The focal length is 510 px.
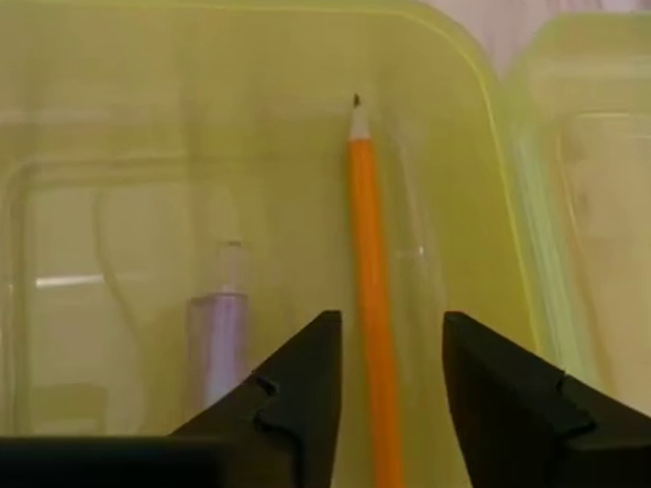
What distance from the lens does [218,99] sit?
132 mm

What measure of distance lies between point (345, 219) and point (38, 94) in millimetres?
81

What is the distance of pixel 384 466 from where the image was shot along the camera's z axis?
0.405 feet

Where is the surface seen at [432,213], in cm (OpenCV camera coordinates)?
(2.9, -0.8, 13.7)

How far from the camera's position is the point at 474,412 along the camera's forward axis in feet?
0.280

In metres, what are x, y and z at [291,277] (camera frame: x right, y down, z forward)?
(-0.009, 0.009, 0.133)

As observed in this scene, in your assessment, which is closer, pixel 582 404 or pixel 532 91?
pixel 582 404

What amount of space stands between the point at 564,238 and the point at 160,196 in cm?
11.2

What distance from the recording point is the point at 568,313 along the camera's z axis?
0.137 meters

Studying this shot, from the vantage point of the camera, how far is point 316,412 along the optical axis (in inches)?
2.73

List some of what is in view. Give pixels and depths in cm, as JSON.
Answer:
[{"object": "purple pen", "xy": [221, 335], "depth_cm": 12.5}, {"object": "orange pencil", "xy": [365, 227], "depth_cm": 13.4}]

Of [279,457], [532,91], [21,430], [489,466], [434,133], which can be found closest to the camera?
[279,457]

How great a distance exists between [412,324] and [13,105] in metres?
0.112

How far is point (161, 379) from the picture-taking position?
0.123 meters

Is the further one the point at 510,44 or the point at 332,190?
the point at 510,44

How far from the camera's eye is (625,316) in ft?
0.478

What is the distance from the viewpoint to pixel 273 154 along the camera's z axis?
0.452ft

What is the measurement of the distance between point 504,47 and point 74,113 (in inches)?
5.34
